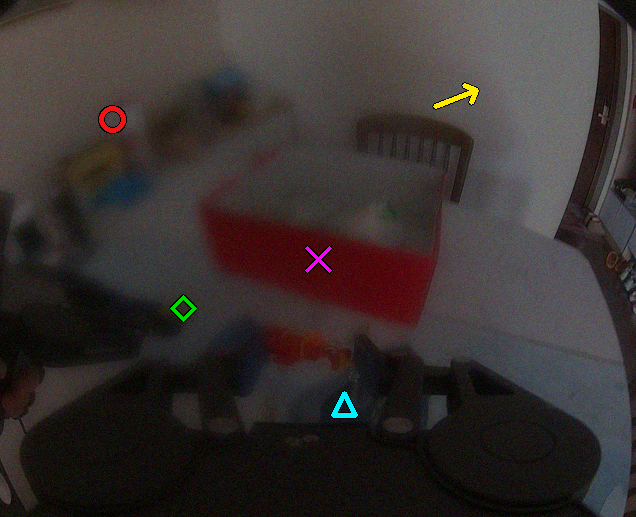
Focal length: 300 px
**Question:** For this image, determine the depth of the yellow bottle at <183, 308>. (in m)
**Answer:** ~0.234 m

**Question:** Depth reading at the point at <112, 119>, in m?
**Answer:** ~0.625 m

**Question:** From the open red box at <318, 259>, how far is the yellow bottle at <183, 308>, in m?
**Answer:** ~0.144 m

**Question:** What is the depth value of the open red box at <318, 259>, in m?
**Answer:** ~0.308 m

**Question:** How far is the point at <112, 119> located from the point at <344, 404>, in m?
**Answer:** ~0.905 m

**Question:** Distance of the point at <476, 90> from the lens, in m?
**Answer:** ~0.834 m

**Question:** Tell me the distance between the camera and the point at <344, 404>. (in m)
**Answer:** ~0.263 m

